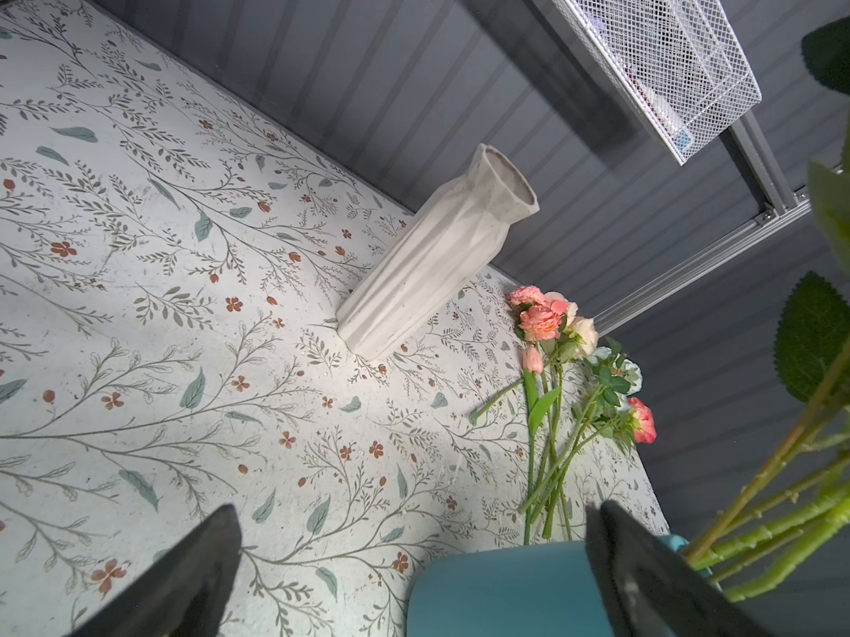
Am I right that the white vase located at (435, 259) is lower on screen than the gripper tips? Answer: no
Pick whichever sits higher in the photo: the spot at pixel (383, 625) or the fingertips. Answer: the fingertips
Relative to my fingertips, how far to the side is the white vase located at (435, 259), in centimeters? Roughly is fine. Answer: 2 cm right
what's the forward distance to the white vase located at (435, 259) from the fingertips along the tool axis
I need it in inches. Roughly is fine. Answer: 10 in
